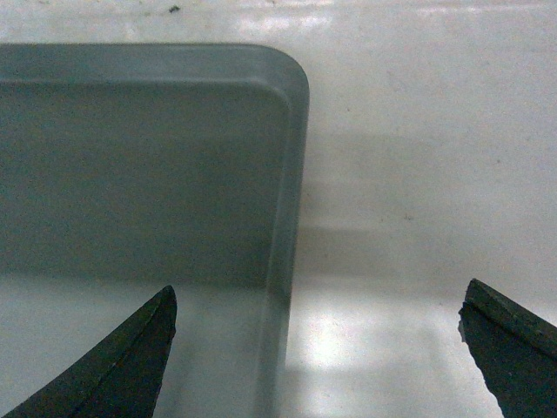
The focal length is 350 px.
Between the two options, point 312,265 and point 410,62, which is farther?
point 410,62

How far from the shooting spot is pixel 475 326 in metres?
0.092

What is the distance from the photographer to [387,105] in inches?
6.94

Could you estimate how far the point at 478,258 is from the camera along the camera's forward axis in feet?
0.430

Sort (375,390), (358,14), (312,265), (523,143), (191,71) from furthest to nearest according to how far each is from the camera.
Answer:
(358,14) > (191,71) > (523,143) > (312,265) > (375,390)

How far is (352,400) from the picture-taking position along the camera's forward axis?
0.360 feet

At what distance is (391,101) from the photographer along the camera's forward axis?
0.178 m

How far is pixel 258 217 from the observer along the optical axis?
0.141 metres

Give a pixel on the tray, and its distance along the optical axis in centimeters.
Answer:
(140, 156), 16.5 centimeters

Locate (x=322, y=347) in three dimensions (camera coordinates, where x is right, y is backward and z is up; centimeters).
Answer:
(1.3, -11.8, -4.5)

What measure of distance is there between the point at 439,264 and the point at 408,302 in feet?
0.066

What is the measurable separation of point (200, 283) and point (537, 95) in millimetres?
182

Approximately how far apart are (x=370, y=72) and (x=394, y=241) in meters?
0.102

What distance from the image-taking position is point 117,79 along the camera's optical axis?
0.641 ft

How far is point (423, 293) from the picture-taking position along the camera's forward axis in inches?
4.94

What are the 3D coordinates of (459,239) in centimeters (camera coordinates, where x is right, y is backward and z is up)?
(6.8, -13.6, -1.0)

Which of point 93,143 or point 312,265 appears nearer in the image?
point 312,265

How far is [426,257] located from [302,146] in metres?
0.069
